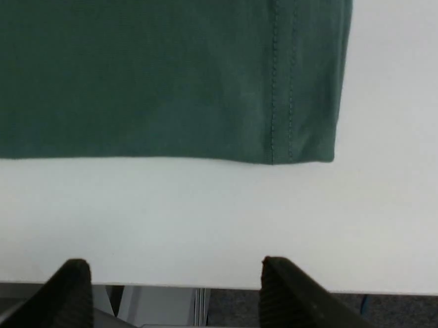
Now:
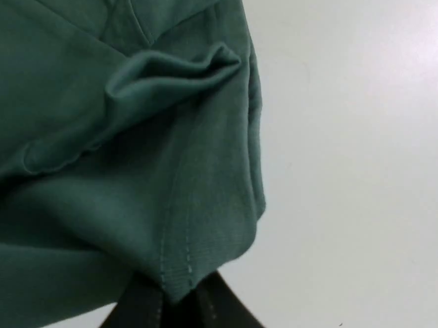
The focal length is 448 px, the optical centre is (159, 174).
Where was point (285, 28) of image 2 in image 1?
out of view
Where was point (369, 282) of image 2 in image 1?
out of view
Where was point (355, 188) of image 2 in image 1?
out of view
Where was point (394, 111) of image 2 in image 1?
out of view
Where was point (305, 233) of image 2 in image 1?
out of view
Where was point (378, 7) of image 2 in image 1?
out of view
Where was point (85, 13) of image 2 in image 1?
out of view
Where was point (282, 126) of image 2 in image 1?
out of view
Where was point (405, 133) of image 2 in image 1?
out of view
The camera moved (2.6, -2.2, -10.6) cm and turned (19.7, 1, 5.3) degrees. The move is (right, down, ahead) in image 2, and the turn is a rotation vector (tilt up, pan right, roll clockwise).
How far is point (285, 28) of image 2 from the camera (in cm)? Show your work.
Match in image 1: out of view, so can't triangulate
Depth by eye ≈ 27.2 cm
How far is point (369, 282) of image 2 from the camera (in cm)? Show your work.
Match in image 1: out of view, so can't triangulate
Depth by eye ≈ 27.6 cm
